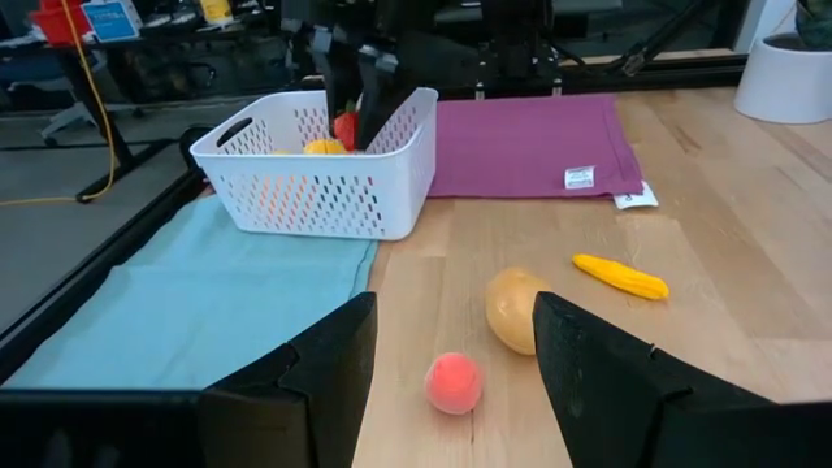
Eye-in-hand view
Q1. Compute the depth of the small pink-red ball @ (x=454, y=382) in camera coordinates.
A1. Somewhere near 21.7 centimetres.

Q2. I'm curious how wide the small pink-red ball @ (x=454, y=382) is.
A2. Roughly 3.0 centimetres.

